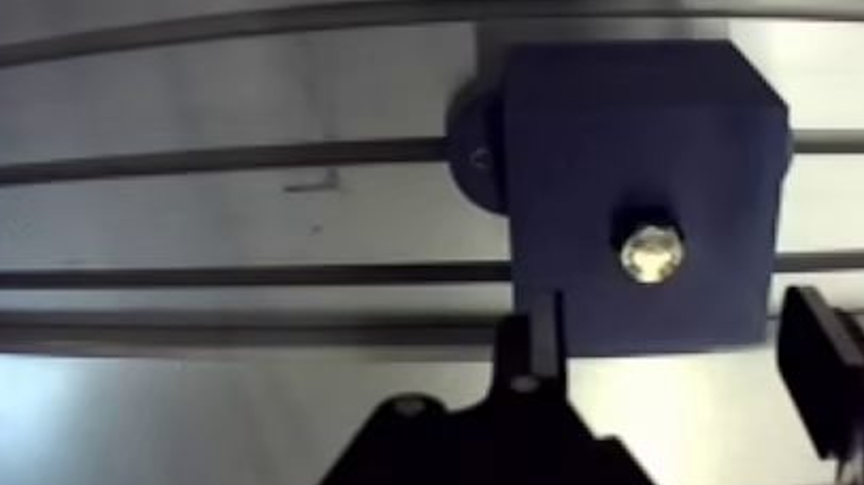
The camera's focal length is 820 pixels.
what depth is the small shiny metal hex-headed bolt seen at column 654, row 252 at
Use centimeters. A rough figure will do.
It's 21 cm away.
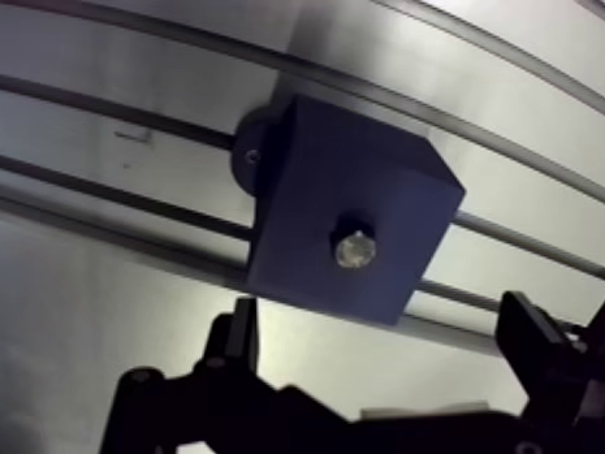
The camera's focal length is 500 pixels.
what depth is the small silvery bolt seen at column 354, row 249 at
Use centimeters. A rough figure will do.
It's 20 cm away.
